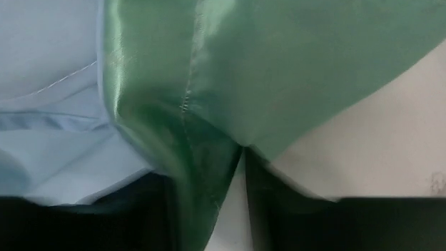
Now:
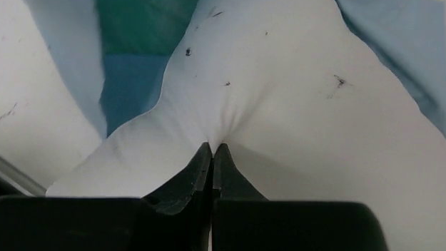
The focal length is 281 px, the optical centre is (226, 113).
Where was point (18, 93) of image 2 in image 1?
out of view
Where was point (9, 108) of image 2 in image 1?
out of view
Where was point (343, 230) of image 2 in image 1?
on the gripper
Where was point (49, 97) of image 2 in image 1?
out of view
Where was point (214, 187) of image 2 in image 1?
on the gripper
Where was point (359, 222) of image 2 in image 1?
on the gripper
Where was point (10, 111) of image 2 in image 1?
out of view
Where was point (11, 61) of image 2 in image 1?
out of view
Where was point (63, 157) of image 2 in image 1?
out of view
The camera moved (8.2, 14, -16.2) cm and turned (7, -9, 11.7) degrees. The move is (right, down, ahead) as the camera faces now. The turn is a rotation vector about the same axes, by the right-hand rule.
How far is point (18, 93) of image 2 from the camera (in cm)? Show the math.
Match in image 1: out of view, so can't triangulate
Depth ≈ 38.4 cm
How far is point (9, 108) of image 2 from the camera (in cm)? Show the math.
Match in image 1: out of view, so can't triangulate
Depth ≈ 39.0 cm
